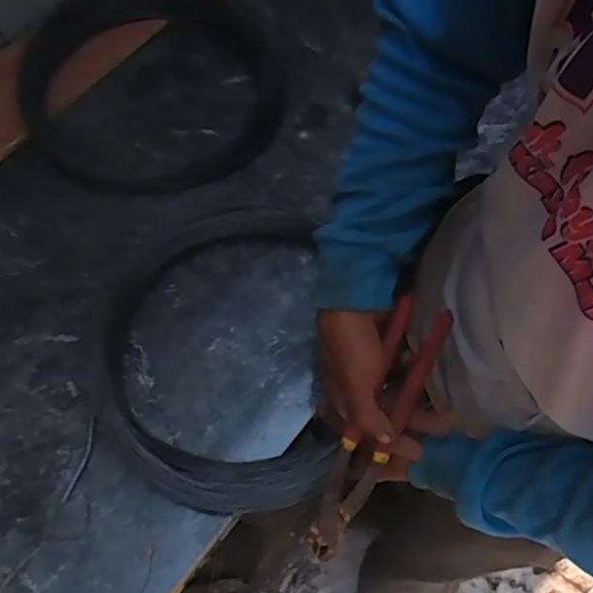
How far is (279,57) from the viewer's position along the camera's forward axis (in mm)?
750

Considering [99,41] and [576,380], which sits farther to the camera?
[99,41]

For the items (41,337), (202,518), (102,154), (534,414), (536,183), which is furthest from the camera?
(102,154)

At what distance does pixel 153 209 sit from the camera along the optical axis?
0.644 m

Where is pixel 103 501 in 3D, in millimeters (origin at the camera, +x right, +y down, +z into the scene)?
(-166, 177, 506)

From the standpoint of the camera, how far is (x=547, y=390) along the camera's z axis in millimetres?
360

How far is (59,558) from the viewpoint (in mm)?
487

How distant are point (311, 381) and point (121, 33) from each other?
0.504m

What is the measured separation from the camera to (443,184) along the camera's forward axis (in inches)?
17.54

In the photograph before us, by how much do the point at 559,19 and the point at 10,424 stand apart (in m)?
0.527

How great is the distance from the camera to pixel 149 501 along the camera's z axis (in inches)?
19.97

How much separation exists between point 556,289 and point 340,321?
0.163 m

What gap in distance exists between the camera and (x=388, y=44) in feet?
1.368

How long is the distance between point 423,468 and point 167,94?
1.774 feet

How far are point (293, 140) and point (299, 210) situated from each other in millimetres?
103

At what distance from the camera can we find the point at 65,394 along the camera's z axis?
1.801 ft

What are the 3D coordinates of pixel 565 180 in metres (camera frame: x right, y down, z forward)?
(0.142, -0.061, 0.303)

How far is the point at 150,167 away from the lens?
26.19 inches

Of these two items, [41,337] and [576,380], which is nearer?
[576,380]

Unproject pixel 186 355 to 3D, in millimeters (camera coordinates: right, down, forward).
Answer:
(-106, 58, 572)

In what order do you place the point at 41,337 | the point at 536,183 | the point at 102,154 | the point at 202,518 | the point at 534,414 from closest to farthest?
1. the point at 536,183
2. the point at 534,414
3. the point at 202,518
4. the point at 41,337
5. the point at 102,154

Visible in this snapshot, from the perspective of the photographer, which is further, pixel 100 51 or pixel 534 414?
pixel 100 51

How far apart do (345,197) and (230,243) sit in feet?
0.724
